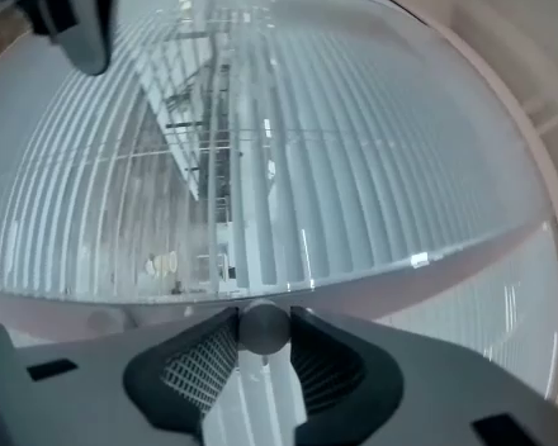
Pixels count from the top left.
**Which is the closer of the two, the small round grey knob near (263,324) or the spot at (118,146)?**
The small round grey knob near (263,324)

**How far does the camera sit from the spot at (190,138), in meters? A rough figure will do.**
0.18m

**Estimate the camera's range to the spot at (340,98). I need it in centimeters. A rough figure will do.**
24cm

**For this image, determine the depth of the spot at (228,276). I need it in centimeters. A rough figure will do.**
15cm

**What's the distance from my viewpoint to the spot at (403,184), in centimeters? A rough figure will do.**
22cm

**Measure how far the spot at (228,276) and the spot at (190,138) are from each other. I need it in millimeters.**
147mm

